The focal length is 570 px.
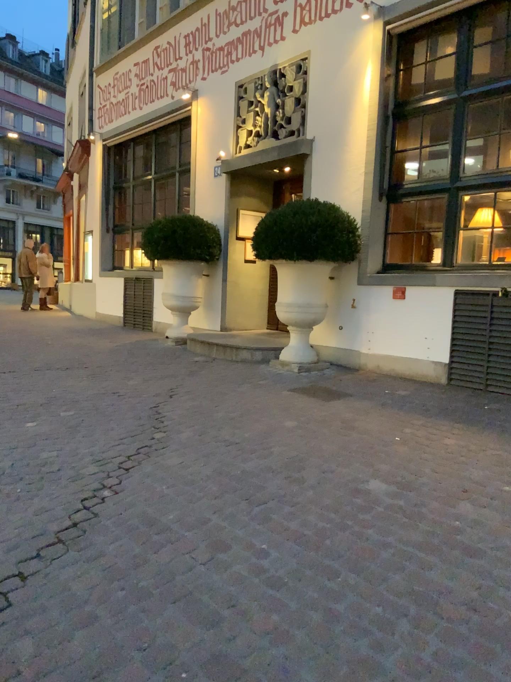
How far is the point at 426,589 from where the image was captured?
2031 millimetres

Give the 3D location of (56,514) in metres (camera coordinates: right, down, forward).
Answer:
(-0.95, 0.86, 2.69)

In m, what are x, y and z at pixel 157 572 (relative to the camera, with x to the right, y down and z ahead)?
(-0.38, 0.93, 2.20)

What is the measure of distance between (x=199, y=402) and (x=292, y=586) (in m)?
2.56

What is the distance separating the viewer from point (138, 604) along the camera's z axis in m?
2.01

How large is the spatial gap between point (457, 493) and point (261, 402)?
2.00 meters

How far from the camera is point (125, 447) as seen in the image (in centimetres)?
357

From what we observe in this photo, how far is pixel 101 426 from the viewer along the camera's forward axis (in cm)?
398

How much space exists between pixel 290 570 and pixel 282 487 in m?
0.76

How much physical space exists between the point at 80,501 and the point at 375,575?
1.51 metres

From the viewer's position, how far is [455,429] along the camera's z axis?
12.4 feet

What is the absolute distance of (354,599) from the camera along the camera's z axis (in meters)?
1.99

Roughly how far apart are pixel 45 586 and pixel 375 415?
8.55ft

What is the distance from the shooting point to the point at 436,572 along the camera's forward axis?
6.98ft

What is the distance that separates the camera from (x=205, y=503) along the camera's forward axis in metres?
2.77

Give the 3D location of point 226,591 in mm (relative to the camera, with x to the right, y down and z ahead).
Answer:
(-103, 937, 2055)

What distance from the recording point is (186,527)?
254cm
